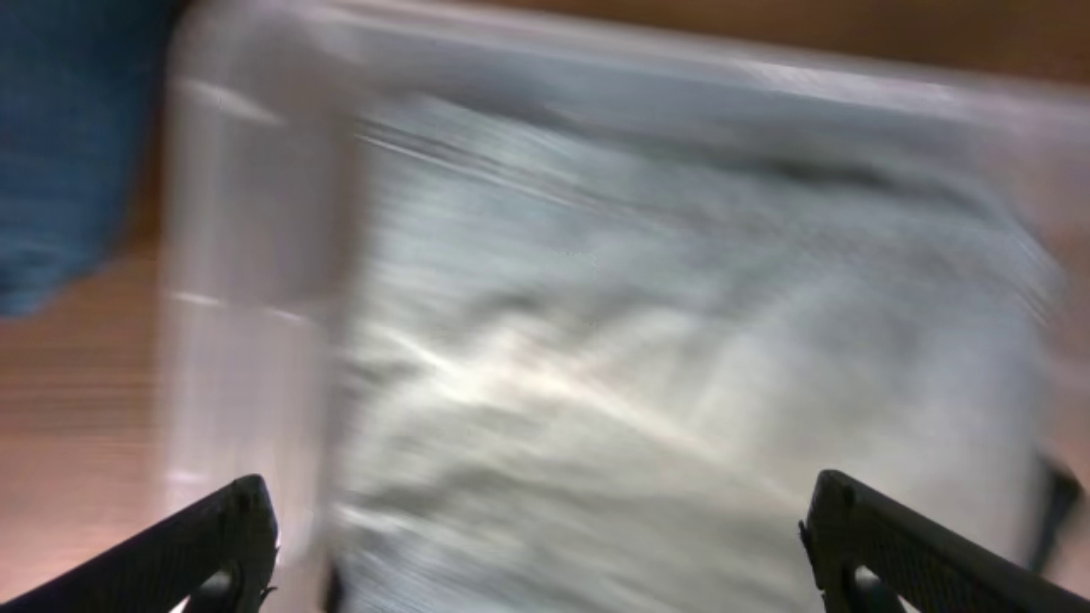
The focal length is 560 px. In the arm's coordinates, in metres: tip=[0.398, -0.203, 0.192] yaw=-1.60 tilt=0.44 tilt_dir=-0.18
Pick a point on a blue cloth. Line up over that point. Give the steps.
Blue cloth: pixel (80, 45)
Spot straight below the gripper: (518, 370)
Error right in the image ≈ -0.178 m
Error up in the image ≈ 0.135 m
Image right, in the arm's axes = (cos(yaw), sin(yaw)) = (cos(-1.60), sin(-1.60)) = (-0.029, -1.000)
Image up, in the arm's axes = (-sin(yaw), cos(yaw)) = (1.000, -0.029)
Move = error right × image right + error up × image up = -0.178 × (-0.029, -1.000) + 0.135 × (1.000, -0.029) = (0.140, 0.174) m
New position = tip + move = (0.398, -0.203) + (0.140, 0.174) = (0.538, -0.029) m
Distance to move = √(0.140² + 0.174²) = 0.223 m
Already lined up (within 0.02 m)? 0.223 ≥ 0.02, so no
